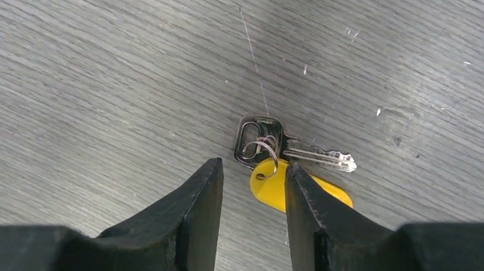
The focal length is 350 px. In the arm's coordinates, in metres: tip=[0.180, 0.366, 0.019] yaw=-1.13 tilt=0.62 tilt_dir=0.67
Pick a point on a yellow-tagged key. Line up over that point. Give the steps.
Yellow-tagged key: at (267, 188)
Going straight down, the gripper lands at: (254, 166)
Gap right in the image ≈ 0.005 m
Gap up in the image ≈ -0.010 m
Image right, in the arm's axes = (cos(yaw), sin(yaw)) = (cos(-1.13), sin(-1.13)) = (0.427, -0.904)
Image up, in the arm's axes = (-sin(yaw), cos(yaw)) = (0.904, 0.427)
Move = gap right × image right + gap up × image up = 0.005 × (0.427, -0.904) + (-0.010) × (0.904, 0.427) = (-0.007, -0.009) m
Target = tip + move = (0.180, 0.366) + (-0.007, -0.009) = (0.173, 0.357) m
Distance to move = √((-0.007)² + (-0.009)²) = 0.011 m
Lined up to begin with (within 0.02 m)? 0.011 < 0.02, so yes
